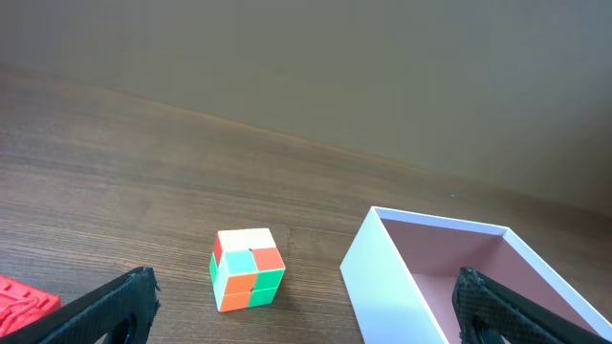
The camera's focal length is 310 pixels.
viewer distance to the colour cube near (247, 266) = 0.252 m
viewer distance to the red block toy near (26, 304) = 0.162 m
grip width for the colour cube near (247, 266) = 0.066 m
